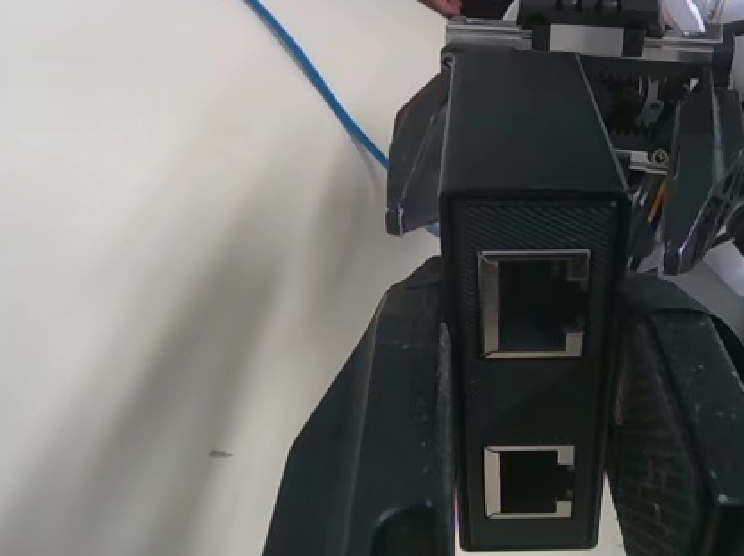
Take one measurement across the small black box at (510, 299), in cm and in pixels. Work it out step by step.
Physical span ~ 1.9 cm
Endpoints: (446, 299), (614, 299)
Span in pixels = 614 - 446 = 168 px
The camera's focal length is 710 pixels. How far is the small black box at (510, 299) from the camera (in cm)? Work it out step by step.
Depth = focal length * physical span / span in pixels = 710 * 1.9 / 168 = 8.0 cm
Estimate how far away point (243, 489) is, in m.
0.202
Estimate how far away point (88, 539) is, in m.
0.170
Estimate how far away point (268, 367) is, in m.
0.237
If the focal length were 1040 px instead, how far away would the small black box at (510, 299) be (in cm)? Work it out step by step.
Depth = focal length * physical span / span in pixels = 1040 * 1.9 / 168 = 11.8 cm
